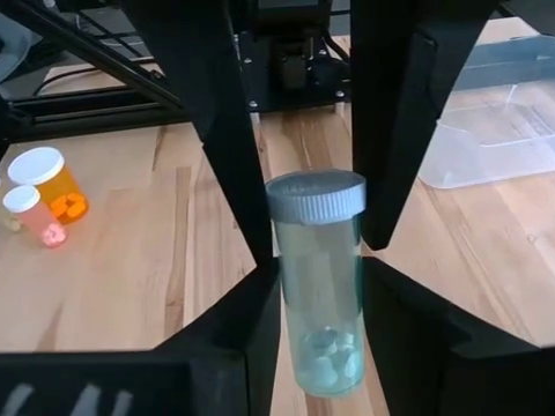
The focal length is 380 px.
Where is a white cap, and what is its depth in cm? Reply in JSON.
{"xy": [317, 198], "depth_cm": 8.8}
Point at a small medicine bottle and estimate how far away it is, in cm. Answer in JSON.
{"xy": [21, 201], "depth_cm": 31.1}
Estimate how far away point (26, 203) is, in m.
0.311
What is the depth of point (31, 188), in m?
0.318
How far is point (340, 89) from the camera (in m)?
0.462
